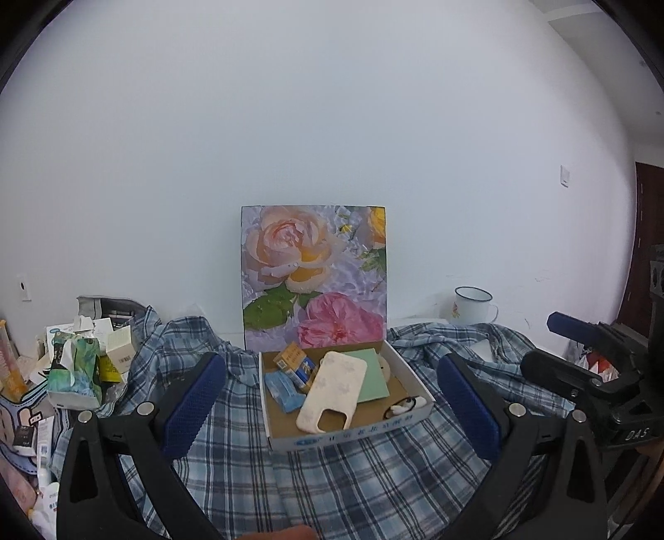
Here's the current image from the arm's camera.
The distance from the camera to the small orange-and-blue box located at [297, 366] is 37 cm.
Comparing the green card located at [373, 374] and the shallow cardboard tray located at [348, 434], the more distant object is the green card.
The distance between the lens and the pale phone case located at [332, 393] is 35 cm.
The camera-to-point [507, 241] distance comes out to 70 cm.
